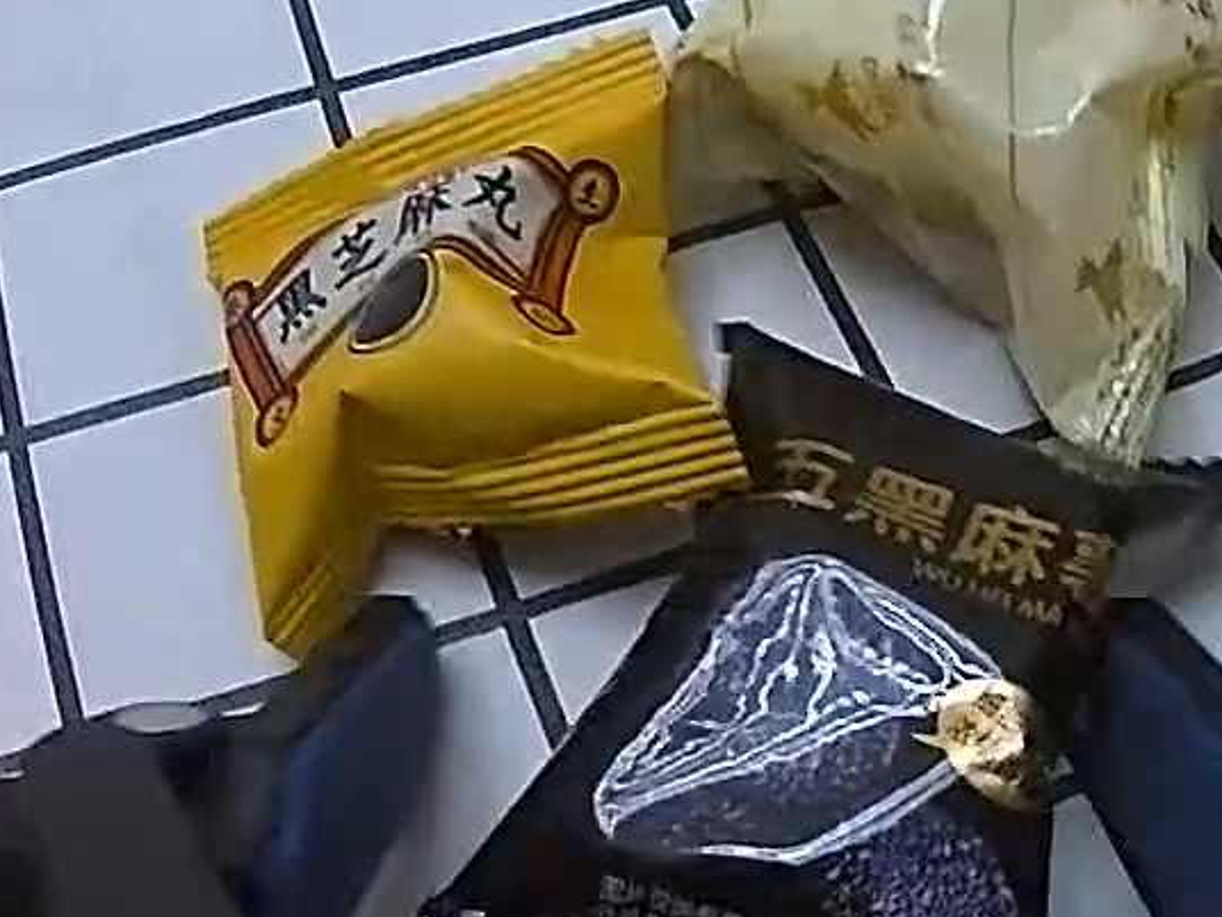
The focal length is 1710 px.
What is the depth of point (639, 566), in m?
0.175
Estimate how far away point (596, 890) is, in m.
0.126
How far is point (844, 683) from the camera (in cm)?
13.4
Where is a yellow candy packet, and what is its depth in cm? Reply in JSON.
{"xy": [459, 345], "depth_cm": 15.8}
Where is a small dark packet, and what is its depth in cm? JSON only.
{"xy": [787, 840], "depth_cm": 12.7}
